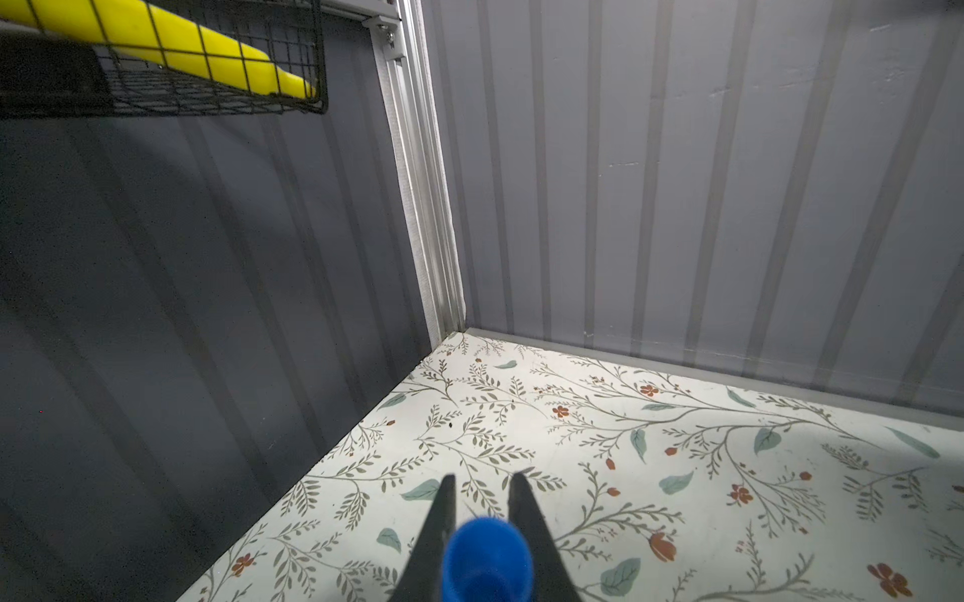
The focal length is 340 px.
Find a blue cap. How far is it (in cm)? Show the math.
Position in the image: (487, 561)
Edge pixels: (443, 559), (531, 559)
Apparent span = 531 - 443 = 88 px
Actual span ≈ 1.7 cm
Distance from the camera = focal length * actual span / apparent span = 340 * 1.7 / 88 = 6.6 cm
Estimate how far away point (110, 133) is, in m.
0.207
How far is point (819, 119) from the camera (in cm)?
26.4
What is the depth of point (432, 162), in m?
0.430
